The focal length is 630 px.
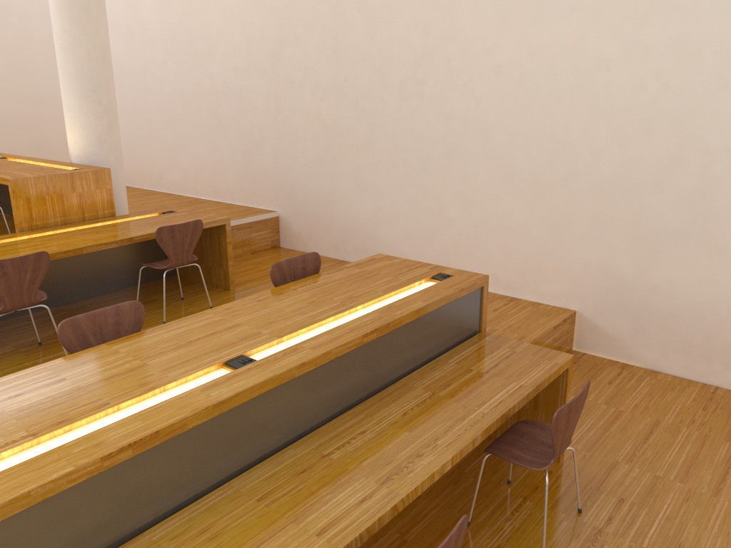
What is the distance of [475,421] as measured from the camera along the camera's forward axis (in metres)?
2.58

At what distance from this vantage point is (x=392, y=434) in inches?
97.5

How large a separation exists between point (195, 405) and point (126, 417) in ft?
0.70

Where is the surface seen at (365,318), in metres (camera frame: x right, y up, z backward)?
(0.00, -0.20, -2.83)

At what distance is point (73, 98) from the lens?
5213 millimetres

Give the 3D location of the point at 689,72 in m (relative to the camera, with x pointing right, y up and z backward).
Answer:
(1.99, 1.24, -3.89)

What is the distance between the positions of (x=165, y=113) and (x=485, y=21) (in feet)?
13.7

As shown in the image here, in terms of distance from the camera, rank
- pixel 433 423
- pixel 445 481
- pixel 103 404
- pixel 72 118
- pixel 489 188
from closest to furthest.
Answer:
1. pixel 103 404
2. pixel 433 423
3. pixel 445 481
4. pixel 489 188
5. pixel 72 118

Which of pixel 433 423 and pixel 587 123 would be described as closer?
pixel 433 423

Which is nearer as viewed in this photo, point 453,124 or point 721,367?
point 721,367

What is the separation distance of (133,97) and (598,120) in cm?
563

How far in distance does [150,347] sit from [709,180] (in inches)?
135

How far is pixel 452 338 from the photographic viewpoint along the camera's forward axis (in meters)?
3.30

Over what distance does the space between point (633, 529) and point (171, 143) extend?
630 centimetres

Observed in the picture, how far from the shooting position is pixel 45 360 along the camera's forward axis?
3861 millimetres

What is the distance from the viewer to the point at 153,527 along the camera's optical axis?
1.96 m

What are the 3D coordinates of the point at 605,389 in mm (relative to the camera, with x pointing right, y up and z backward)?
(1571, -756, -4153)

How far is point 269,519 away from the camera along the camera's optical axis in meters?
2.00

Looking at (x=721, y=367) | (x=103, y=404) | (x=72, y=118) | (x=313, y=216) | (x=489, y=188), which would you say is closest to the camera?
(x=103, y=404)

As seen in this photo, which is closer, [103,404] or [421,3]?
[103,404]

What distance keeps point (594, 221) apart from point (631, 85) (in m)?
0.93

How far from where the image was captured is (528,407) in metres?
3.39

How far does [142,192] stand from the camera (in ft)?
25.2
